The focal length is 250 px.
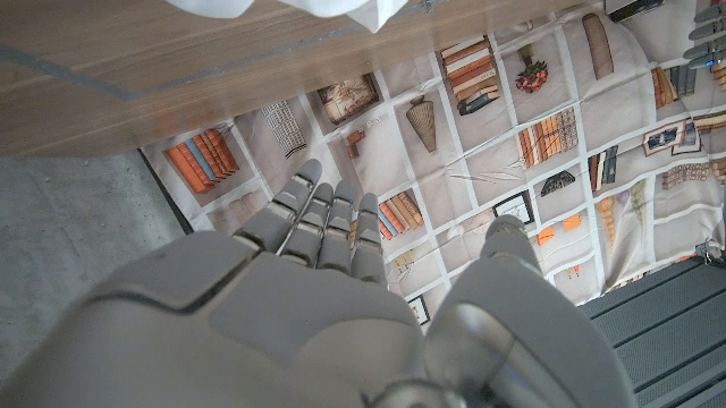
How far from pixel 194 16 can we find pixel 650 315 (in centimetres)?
221.6

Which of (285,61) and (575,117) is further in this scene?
(575,117)

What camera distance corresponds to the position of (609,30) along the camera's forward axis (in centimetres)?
68.3

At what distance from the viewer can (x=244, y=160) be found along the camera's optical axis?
613mm

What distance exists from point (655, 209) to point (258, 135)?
120.6 cm

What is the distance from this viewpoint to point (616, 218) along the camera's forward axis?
79.3 cm

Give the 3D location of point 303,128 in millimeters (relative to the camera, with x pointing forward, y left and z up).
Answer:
(616, 157, 191)

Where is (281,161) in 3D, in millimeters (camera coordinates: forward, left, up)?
(626, 213, 119)

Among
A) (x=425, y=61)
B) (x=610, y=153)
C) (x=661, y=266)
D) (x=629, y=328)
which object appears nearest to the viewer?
(x=425, y=61)

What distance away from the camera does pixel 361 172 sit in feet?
2.15

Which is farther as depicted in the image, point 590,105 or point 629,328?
point 629,328

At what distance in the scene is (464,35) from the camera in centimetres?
59.3

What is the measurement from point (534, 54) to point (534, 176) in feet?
0.98

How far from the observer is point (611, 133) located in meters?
0.73

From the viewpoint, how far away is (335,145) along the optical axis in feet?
2.08

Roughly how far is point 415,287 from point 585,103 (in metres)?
0.68

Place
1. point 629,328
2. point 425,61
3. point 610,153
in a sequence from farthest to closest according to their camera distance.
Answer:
point 629,328 > point 610,153 > point 425,61

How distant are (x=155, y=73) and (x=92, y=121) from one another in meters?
0.16

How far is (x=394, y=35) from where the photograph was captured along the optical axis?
441mm

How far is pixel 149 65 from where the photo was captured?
0.27 m

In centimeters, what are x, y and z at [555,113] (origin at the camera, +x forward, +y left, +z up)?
(70.3, -52.3, 25.6)

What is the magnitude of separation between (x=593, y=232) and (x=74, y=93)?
3.839 feet

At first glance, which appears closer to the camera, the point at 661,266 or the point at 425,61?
the point at 425,61
